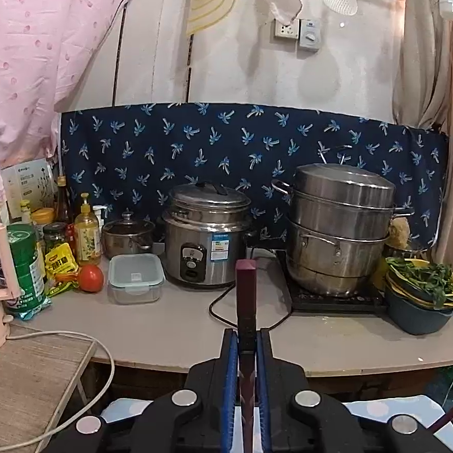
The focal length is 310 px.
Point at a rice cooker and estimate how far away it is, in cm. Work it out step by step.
Location: (207, 236)
Endpoints: (165, 235), (245, 235)
Size in the image = 245 - 165 = 80 px
Real size ≈ 21.7 cm
Depth = focal length × real size / size in the image = 310 × 21.7 / 80 = 84.1 cm
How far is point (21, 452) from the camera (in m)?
0.292
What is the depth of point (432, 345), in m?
0.690
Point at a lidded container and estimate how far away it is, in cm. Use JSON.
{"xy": [136, 279], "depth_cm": 75.4}
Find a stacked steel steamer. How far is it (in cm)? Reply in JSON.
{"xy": [340, 231], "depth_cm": 73.0}
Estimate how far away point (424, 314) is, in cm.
69.0
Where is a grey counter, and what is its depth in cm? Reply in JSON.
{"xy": [169, 328], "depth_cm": 69.3}
